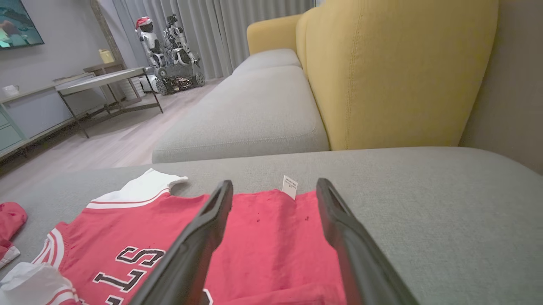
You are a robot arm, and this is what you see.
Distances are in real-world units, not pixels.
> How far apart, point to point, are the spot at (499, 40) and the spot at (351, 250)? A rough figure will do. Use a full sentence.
The vector from the spot at (499, 40) to the spot at (351, 250) has a length of 593 mm.
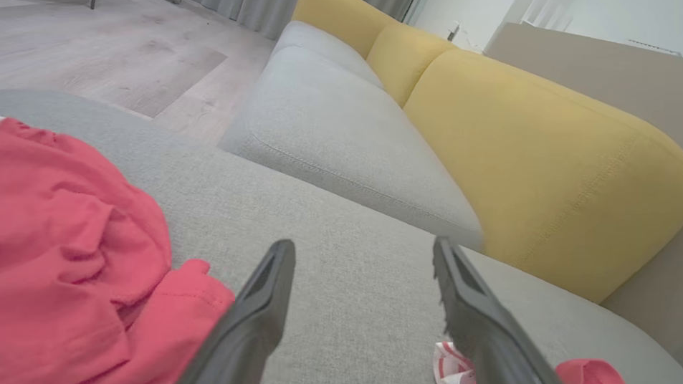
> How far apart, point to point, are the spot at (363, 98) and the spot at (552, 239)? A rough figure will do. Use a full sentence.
The vector from the spot at (363, 98) to the spot at (552, 239) has a length of 697 mm.
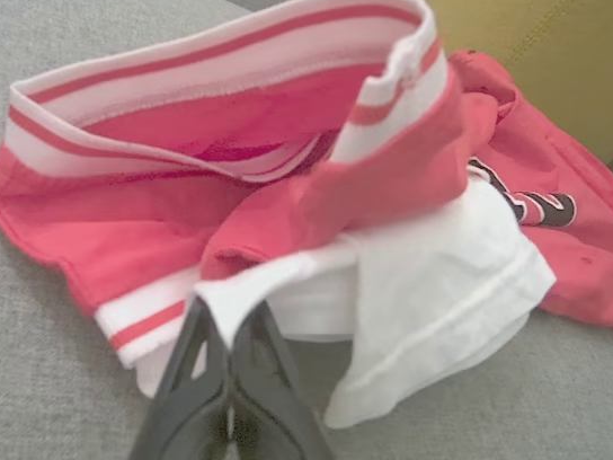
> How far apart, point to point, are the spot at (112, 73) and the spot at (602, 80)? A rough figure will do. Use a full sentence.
The vector from the spot at (112, 73) to the spot at (602, 80) has a length of 675 mm.
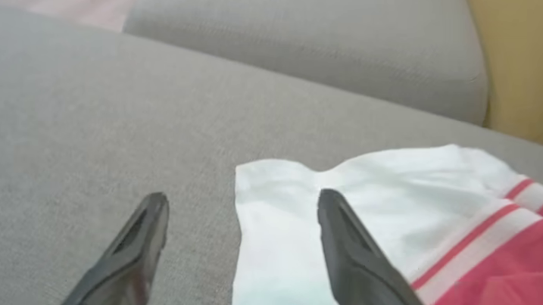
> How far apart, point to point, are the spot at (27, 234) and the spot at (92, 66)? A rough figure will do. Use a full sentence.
The vector from the spot at (27, 234) to the spot at (92, 66) has a length of 193 mm.
